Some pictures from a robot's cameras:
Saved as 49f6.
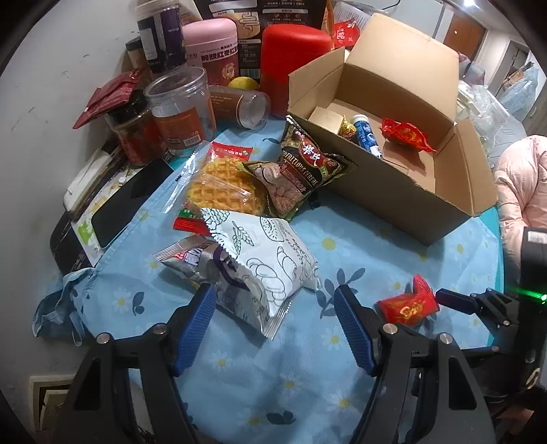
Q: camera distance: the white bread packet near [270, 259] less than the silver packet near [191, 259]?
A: yes
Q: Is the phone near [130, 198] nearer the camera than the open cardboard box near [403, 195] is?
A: no
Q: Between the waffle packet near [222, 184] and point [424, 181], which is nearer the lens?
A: That's the waffle packet near [222, 184].
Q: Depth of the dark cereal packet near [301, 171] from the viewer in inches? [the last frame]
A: The depth is 7.4in.
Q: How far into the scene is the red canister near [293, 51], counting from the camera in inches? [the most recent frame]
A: Roughly 7.7in from the viewpoint.
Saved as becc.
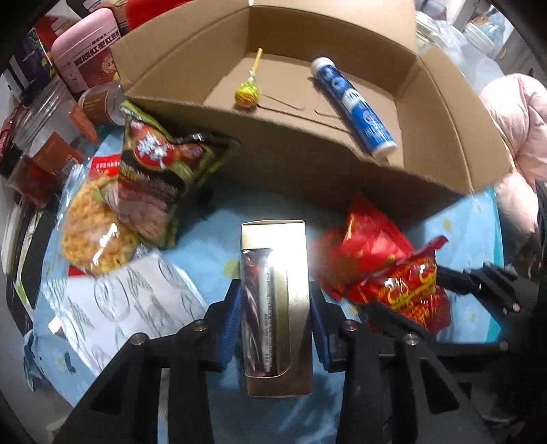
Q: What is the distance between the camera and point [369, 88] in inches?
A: 8.7in or so.
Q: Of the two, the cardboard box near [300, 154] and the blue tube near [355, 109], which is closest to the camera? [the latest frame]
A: That's the cardboard box.
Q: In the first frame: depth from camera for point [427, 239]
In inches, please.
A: It's roughly 8.6in from the lens.
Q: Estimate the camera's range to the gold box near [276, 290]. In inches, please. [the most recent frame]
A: Depth: 3.6in.
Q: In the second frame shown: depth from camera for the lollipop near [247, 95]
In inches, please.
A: 6.7in or so.
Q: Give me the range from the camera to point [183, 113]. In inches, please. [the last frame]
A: About 3.7in from the camera.
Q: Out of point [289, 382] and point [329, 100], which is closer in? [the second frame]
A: Point [289, 382], I think.
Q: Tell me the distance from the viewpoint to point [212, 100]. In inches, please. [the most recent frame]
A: About 7.6in.
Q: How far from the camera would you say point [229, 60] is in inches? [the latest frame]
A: Roughly 7.7in from the viewpoint.
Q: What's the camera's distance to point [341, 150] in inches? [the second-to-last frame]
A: About 7.4in.
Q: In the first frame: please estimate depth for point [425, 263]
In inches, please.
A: Close to 8.5in.
